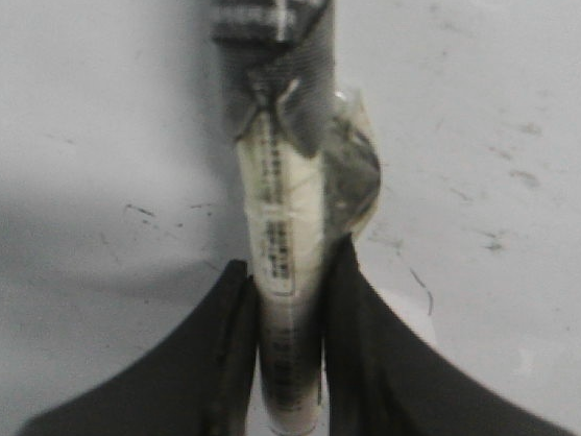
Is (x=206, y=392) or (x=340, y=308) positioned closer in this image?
(x=206, y=392)

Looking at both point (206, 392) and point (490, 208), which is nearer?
point (206, 392)

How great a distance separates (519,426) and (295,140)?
5.4 cm

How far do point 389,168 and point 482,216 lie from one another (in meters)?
0.03

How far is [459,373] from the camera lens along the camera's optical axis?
7.7 cm

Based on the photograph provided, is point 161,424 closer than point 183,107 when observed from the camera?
Yes

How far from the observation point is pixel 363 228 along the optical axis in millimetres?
121

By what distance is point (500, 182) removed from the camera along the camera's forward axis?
0.386ft

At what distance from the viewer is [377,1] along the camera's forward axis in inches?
4.07

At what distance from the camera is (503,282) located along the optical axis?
0.13 meters

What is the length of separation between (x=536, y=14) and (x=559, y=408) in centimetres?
9.9

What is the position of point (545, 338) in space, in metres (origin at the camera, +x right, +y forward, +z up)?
(0.063, 0.131, -0.030)

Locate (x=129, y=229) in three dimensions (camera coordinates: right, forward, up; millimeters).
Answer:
(-40, 127, -3)

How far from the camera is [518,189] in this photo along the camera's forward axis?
0.12 metres

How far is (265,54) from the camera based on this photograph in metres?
0.08

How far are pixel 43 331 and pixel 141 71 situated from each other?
73 mm

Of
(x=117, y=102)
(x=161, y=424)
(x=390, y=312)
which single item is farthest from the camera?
(x=117, y=102)

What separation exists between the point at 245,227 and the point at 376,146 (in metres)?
0.04

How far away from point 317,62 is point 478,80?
0.139ft

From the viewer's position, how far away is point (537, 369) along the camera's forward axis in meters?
0.13

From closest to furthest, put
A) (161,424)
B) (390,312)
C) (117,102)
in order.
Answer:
(161,424)
(390,312)
(117,102)

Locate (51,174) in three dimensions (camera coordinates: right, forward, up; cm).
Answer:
(-5.7, 12.3, 1.0)

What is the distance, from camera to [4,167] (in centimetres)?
12.2
